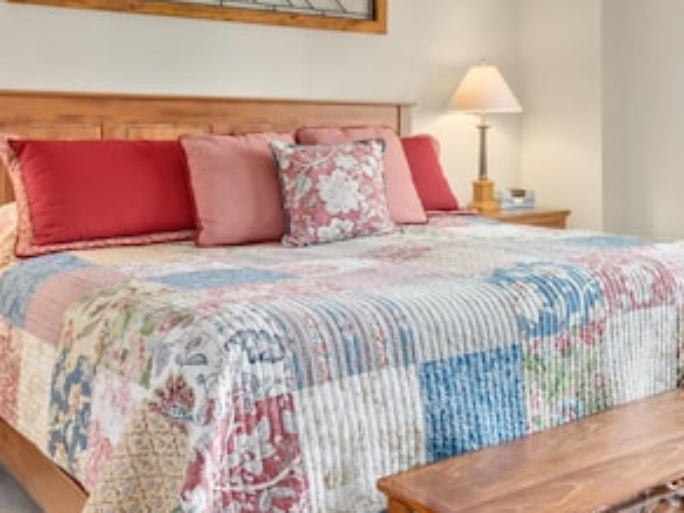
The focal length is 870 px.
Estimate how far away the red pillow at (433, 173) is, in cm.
379.5
